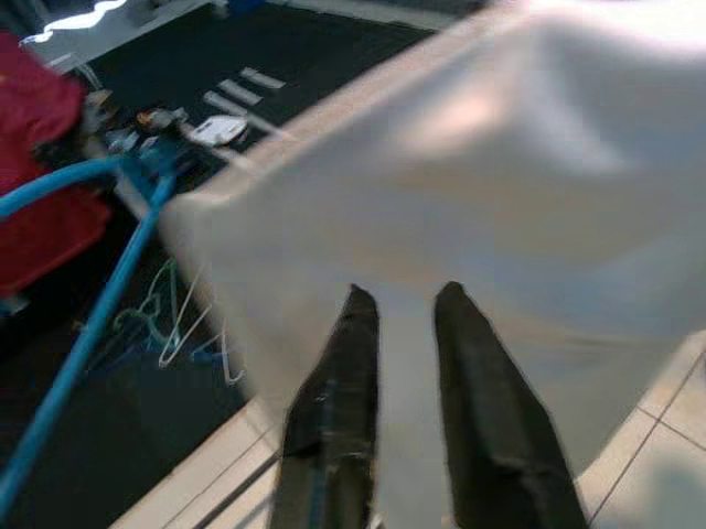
The range from the camera to the spot at (353, 354) is 7.5 cm.
Of the spot at (478, 332) and the spot at (201, 490), nearest the camera position is the spot at (478, 332).
The camera is separated from the spot at (10, 162) by 104.1 cm.
The spot at (188, 510) is more remote from the camera than the spot at (504, 386) by 80.7 cm.
In the real scene, the spot at (478, 332) and the spot at (188, 510) are separated by 99.6 cm, point to point.
In this image, the depth of the spot at (354, 338) is roughly 7.9 cm.
The segment joining the spot at (353, 354) and the spot at (10, 162) has a length of 128.8 cm.
Going straight from the spot at (504, 386) to the spot at (201, 490) covers 99.8 cm.
